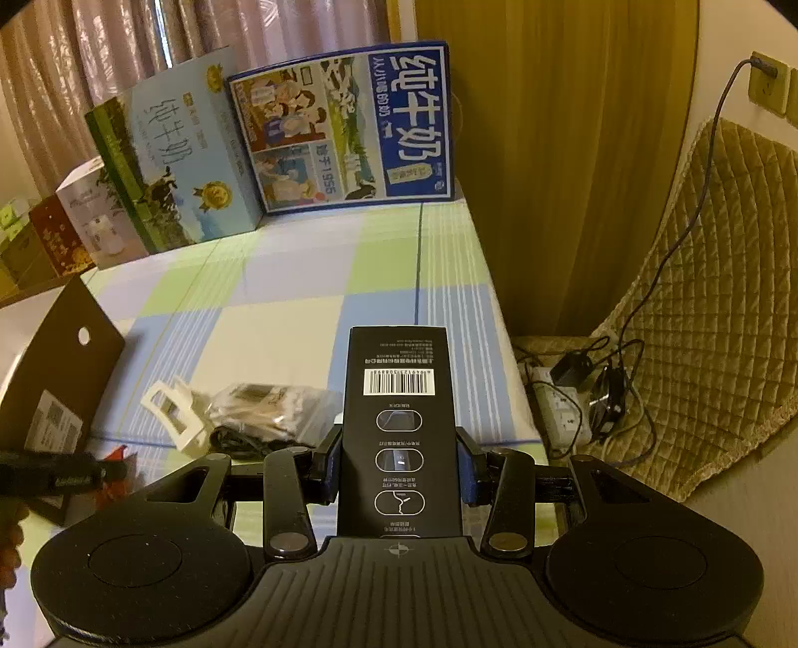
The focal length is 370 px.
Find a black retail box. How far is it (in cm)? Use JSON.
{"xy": [400, 487], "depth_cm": 11.0}
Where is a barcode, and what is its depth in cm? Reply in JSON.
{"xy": [378, 381], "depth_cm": 13.4}
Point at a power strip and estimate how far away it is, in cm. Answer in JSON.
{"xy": [561, 417], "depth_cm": 57.0}
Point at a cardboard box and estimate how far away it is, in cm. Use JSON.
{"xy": [95, 203], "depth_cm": 41.4}
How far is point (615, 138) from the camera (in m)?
0.501
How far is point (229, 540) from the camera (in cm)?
5.4
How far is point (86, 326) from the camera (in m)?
0.307
